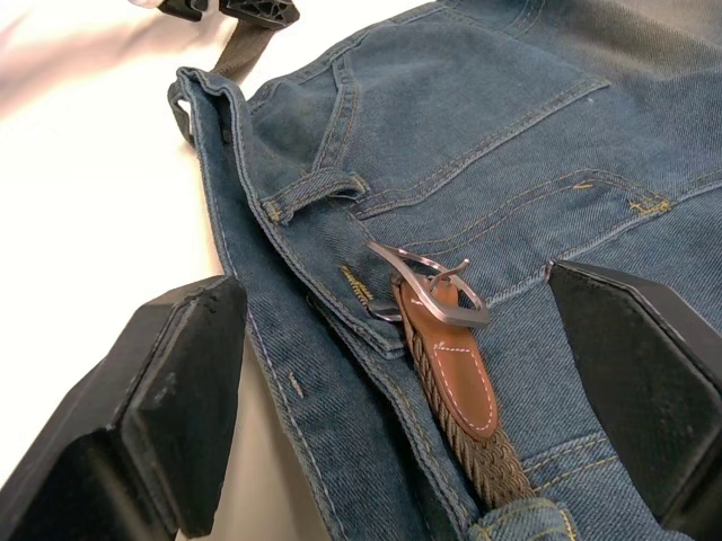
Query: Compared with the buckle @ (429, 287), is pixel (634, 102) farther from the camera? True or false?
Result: true
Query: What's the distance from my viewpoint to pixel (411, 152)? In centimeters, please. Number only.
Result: 23.0
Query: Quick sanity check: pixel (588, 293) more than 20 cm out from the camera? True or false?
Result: false
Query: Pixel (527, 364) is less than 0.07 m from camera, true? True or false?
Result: false
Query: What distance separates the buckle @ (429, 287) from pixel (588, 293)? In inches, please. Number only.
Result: 3.0
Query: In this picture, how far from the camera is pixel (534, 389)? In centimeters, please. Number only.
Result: 14.7
